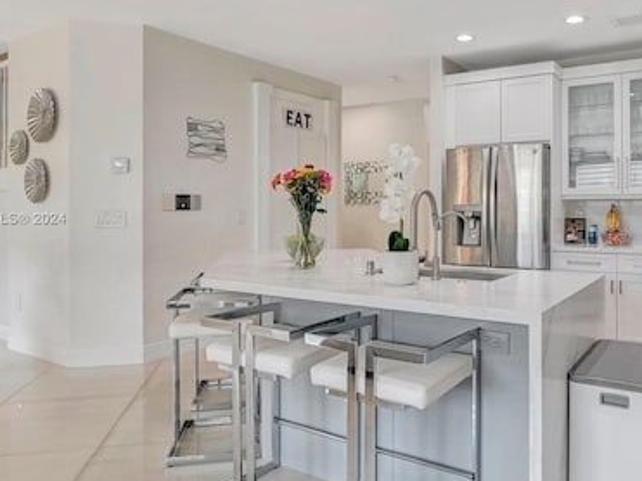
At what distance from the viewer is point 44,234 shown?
4700mm

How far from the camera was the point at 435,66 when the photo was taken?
16.5 ft

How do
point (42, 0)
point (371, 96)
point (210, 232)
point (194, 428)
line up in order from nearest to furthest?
point (194, 428), point (42, 0), point (210, 232), point (371, 96)

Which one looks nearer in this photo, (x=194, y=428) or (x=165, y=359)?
(x=194, y=428)

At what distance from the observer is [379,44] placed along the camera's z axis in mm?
4684

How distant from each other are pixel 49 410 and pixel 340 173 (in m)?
3.64

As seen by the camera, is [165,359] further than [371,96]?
No

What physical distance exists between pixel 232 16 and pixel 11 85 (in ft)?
7.08

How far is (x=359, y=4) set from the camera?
3781 mm

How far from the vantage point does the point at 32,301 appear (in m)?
4.87

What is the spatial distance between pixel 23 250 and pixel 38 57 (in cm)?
154

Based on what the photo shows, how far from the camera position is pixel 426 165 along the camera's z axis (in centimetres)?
675

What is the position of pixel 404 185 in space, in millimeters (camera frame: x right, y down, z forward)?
(329, -214, 2152)

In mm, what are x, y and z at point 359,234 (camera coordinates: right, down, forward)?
(546, -89, 7657)

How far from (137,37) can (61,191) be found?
1301 mm

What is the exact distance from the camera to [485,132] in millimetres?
4793

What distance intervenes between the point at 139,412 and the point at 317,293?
6.30ft

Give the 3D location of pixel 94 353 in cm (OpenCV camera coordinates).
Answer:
(-167, 84, 452)

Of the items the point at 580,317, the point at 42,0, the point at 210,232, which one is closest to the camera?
the point at 580,317

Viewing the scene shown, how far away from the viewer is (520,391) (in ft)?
6.37

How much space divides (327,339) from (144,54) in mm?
3438

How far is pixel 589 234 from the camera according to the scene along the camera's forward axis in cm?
469

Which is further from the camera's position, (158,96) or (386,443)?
(158,96)
